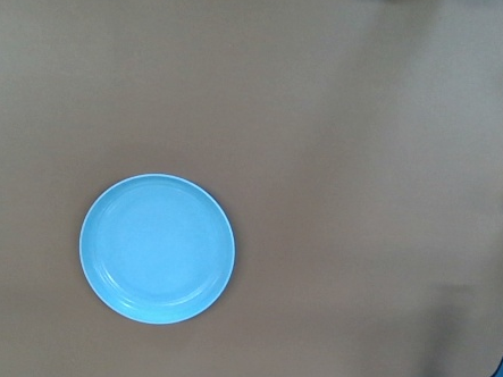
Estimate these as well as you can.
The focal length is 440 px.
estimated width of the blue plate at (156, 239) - 20.1 cm.
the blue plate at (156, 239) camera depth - 57.6 cm.
